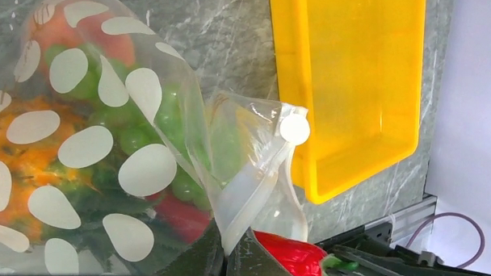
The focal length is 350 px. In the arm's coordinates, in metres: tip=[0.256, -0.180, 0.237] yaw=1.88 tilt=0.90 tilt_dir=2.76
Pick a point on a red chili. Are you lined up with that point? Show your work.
Red chili: pixel (299, 265)
Spot straight below the gripper: (88, 148)
Gap right in the image ≈ 0.052 m
Gap up in the image ≈ -0.043 m
Image right, in the arm's axes = (cos(yaw), sin(yaw)) = (cos(1.88), sin(1.88)) = (-0.304, 0.953)
Image up, in the arm's axes = (-sin(yaw), cos(yaw)) = (-0.953, -0.304)
Move = gap right × image right + gap up × image up = 0.052 × (-0.304, 0.953) + (-0.043) × (-0.953, -0.304) = (0.025, 0.063) m
Goal = tip + move = (0.256, -0.180) + (0.025, 0.063) = (0.281, -0.117) m
Length of the move = √(0.025² + 0.063²) = 0.068 m
Lined up (within 0.02 m)? 0.068 ≥ 0.02, so no
